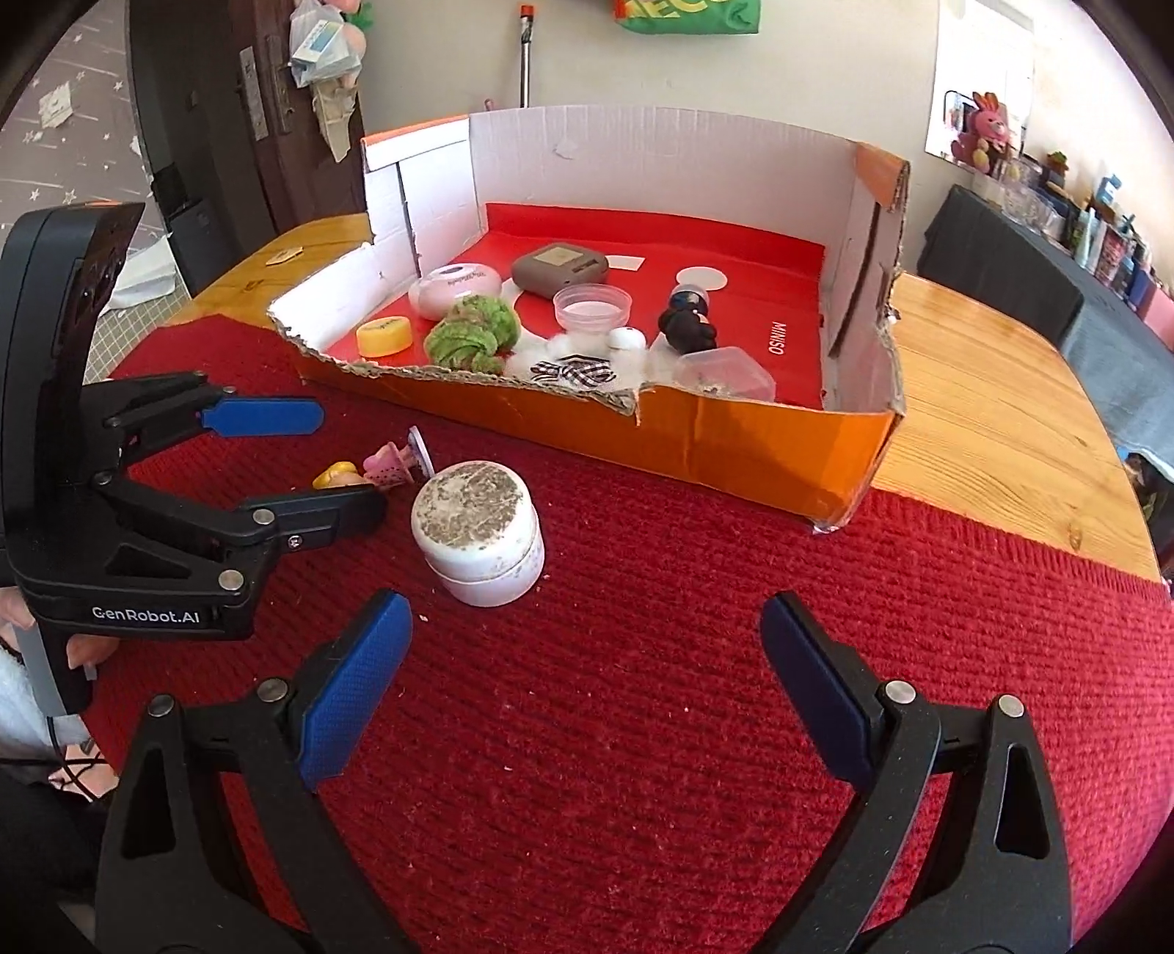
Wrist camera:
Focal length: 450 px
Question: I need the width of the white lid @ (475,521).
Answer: approximately 0.03m

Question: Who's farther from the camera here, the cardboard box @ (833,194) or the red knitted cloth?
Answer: the cardboard box

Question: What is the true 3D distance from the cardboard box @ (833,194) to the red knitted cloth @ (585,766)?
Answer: approximately 0.31m

